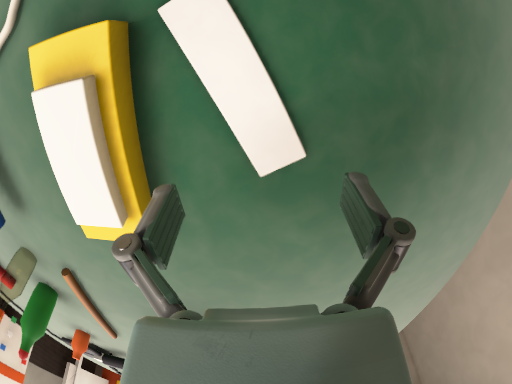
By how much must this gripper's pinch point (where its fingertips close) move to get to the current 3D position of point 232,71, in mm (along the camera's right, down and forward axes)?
(-21, -96, 32)

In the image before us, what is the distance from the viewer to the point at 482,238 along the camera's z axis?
1.475 metres

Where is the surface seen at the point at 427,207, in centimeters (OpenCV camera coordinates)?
(25.6, 2.3, 28.6)

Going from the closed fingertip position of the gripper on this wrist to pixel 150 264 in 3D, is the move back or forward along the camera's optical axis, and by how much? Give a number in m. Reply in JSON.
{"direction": "back", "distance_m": 0.052}

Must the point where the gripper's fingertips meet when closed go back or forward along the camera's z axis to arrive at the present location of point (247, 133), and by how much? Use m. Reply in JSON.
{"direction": "forward", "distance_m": 0.065}

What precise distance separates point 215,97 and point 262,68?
0.147 feet

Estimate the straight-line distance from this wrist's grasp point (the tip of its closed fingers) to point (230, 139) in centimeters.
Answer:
9.4

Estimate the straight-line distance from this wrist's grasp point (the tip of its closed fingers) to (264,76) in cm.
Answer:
10.1

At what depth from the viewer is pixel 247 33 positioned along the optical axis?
0.517 feet

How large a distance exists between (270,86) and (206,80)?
5.2cm

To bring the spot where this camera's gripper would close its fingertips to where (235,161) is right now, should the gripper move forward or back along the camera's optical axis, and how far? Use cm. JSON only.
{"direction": "forward", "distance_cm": 9.0}

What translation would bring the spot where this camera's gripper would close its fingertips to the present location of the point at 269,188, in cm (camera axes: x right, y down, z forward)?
(1.2, -0.5, 11.1)

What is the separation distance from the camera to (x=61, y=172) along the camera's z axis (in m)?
0.158

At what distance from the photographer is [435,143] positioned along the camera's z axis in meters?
0.224

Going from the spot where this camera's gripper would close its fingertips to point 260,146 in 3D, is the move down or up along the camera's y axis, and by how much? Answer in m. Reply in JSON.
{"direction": "up", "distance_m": 0.042}

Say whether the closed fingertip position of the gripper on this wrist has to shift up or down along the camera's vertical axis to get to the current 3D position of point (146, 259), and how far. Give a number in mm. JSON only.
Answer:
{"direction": "down", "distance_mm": 26}

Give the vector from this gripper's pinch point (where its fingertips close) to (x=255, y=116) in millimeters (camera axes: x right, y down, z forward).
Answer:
(-3, -65, 56)

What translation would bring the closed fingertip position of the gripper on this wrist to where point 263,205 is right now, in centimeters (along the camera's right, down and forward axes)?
(0.6, 1.4, 12.4)

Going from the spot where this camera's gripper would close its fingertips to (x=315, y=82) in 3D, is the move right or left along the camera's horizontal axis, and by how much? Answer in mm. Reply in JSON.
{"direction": "right", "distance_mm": 49}

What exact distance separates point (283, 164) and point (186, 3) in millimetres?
167
